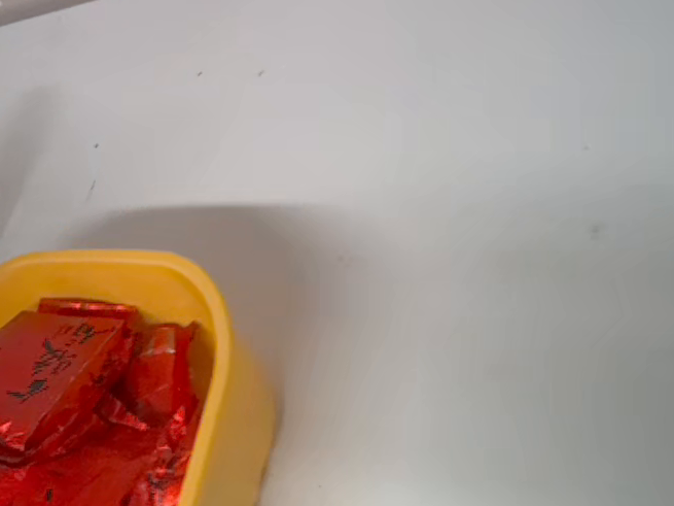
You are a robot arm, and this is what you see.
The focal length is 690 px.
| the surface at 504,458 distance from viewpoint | 0.248 m |
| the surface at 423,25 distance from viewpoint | 0.360 m |
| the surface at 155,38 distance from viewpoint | 0.440 m |
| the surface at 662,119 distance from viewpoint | 0.292 m |
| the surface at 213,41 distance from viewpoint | 0.417 m |
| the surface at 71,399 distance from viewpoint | 0.252 m |
